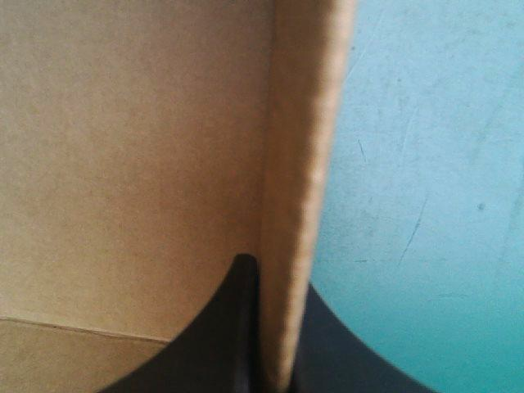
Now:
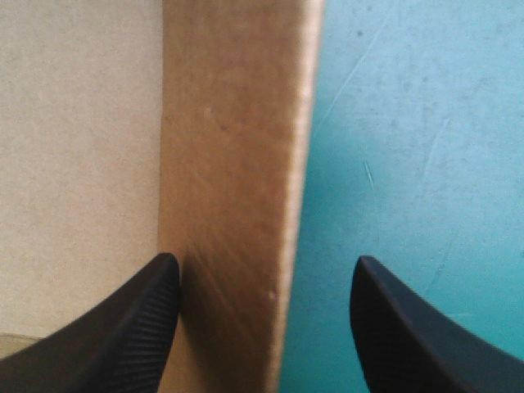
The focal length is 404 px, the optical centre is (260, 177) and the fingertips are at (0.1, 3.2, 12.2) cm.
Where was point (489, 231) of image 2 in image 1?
[452, 190]
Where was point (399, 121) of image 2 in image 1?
[383, 110]
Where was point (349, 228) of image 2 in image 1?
[349, 192]
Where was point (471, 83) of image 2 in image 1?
[431, 82]
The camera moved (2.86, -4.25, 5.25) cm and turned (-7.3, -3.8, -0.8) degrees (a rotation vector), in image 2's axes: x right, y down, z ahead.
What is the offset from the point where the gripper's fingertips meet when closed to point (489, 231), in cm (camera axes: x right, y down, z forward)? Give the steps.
Same point in image 1: (452, 190)
Lens distortion: small
With the camera's turn undone = (452, 190) rotated by (7.3, 3.8, 0.8) degrees = (487, 141)
Disparity in y = 141 - 231 = -90 px
Pixels from centre = 141 - 177 = -36 px
Depth = (focal length × move down - pixels from centre × move ahead) / disparity = (404 × (-4.25) - (-36) × 5.25) / (-90) = (-1717 - (-189)) / (-90) = -1528 / (-90) = 17.0 cm
Right of the camera ≈ 9.5 cm
Down from the camera ≈ 2.2 cm
Offset = (right, down, depth) - fingertips = (9.5, 2.2, 17.0) - (0.1, 3.2, 12.2) = (9.4, -1.0, 4.8) cm
Between the fingers? no
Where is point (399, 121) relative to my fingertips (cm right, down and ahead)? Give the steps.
Same point in image 1: (383, 110)
Lens distortion: small
With the camera's turn undone = (383, 110) rotated by (7.3, 3.8, 0.8) degrees = (419, 55)
Disparity in y = 55 - 121 = -66 px
Pixels from centre = 55 - 177 = -122 px
Depth = (focal length × move down - pixels from centre × move ahead) / disparity = (404 × (-4.25) - (-122) × 5.25) / (-66) = (-1717 - (-640.5)) / (-66) = -1076.5 / (-66) = 16.3 cm
Right of the camera = (x - centre x) × depth / focal length = (399 - 260) × 16.3 / 404 = 5.6 cm
Down from the camera = (y - centre y) × depth / focal length = (121 - 177) × 16.3 / 404 = -2.3 cm
Offset = (right, down, depth) - fingertips = (5.6, -2.3, 16.3) - (0.1, 3.2, 12.2) = (5.5, -5.5, 4.1) cm
Between the fingers? no
